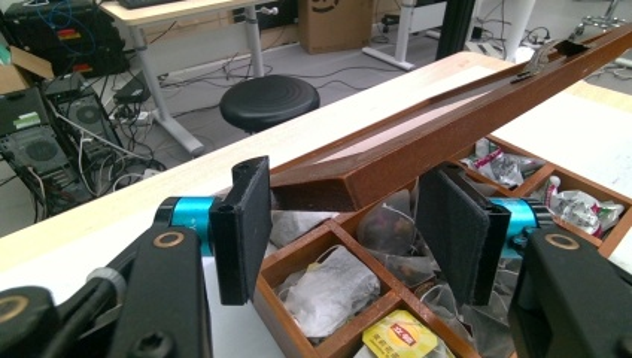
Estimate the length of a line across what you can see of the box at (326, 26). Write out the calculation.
True span ≈ 56.6 cm
Opposite edges: (298, 26), (370, 26)
Span in the image = 370 − 298 = 72 px
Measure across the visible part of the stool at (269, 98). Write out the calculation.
True span ≈ 30.0 cm
Opposite edges: (224, 117), (309, 83)
Span in the image = √((309 − 224)² + (117 − 83)²) = 92 px
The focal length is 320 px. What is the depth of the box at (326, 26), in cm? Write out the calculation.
Depth = focal length × true span / span in the image = 320 × 56.6 / 72 = 251.6 cm
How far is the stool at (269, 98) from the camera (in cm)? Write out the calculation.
Depth = focal length × true span / span in the image = 320 × 30.0 / 92 = 104.3 cm
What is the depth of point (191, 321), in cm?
4.8
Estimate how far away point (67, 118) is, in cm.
128.1
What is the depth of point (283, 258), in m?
0.207
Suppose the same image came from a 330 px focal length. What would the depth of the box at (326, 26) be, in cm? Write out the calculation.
Depth = focal length × true span / span in the image = 330 × 56.6 / 72 = 259.4 cm
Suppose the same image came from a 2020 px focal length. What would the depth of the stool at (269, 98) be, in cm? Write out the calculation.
Depth = focal length × true span / span in the image = 2020 × 30.0 / 92 = 658.7 cm
